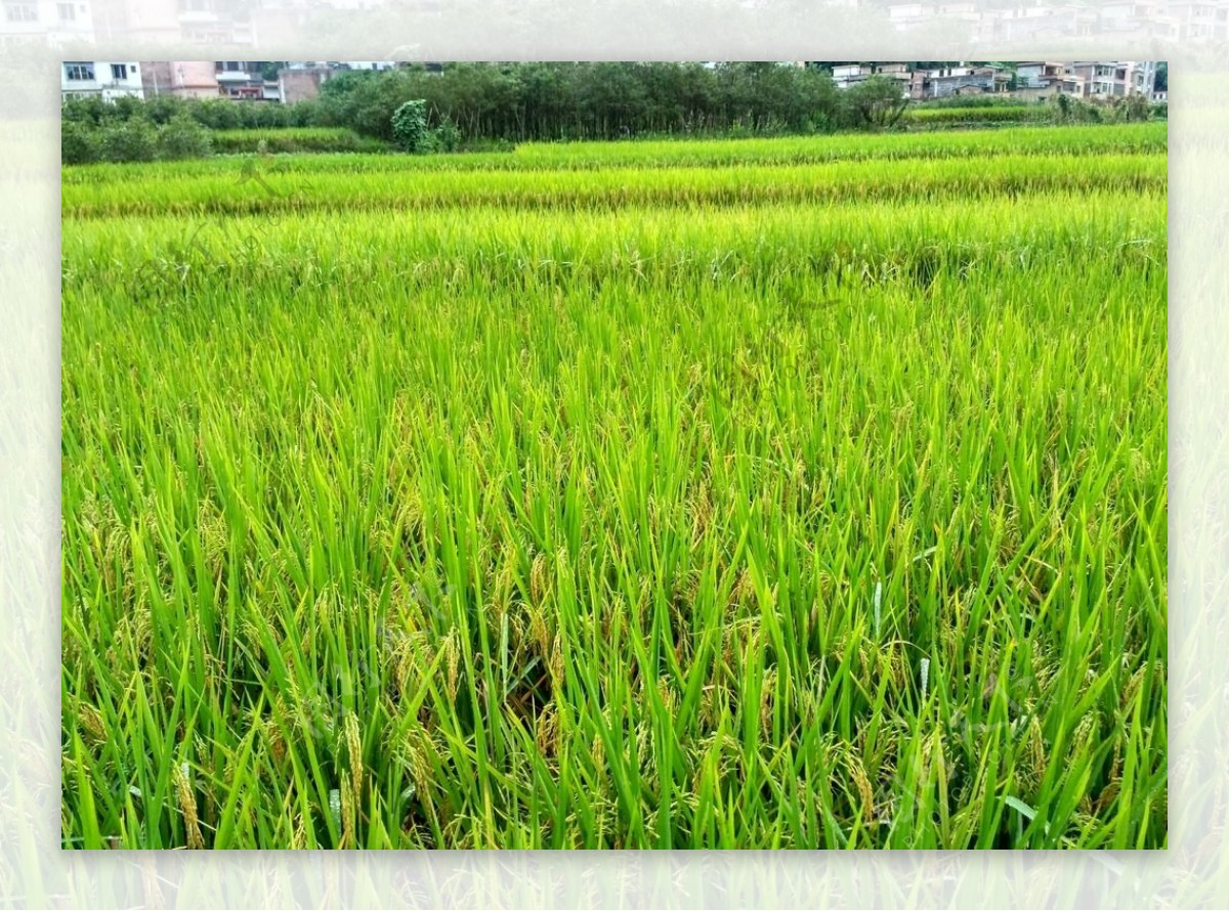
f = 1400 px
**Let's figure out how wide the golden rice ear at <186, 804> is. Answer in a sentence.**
My estimate is 0.03 metres.

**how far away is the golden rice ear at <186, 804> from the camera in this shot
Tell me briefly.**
2.60 metres, roughly.

